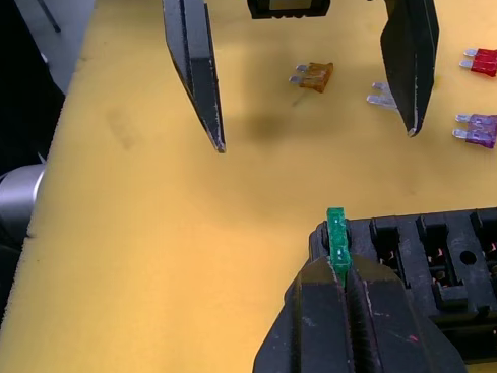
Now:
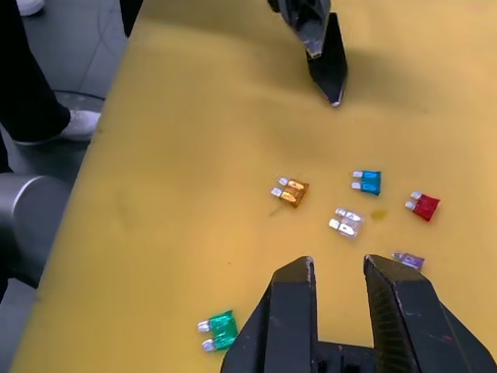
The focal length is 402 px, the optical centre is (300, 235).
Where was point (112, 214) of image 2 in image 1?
[106, 136]
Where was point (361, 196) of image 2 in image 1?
hidden
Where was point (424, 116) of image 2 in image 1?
out of view
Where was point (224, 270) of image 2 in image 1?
[246, 170]
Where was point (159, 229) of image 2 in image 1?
[162, 141]
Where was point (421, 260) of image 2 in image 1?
[496, 118]
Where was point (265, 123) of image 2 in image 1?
hidden
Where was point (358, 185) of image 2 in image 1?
hidden
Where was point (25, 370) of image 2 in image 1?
[23, 313]
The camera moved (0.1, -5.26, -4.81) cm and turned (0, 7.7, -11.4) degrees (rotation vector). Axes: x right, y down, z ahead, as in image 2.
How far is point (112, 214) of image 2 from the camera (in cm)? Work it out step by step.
In image 1: (106, 136)
Lens distortion: small
With the camera's turn undone = (106, 136) rotated by (0, -7.7, 11.4) degrees = (61, 84)
Parallax in y = 84 - 214 = -130 px
Pixels from centre = 84 - 235 = -151 px
Depth = (focal length × move down - pixels from centre × move ahead) / parallax = (402 × (-5.26) - (-151) × (-4.81)) / (-130) = (-2114.52 - 726.31) / (-130) = -2840.83 / (-130) = 21.9 cm
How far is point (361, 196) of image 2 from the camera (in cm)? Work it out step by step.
In image 1: hidden, so can't triangulate
Depth ≈ 25.8 cm
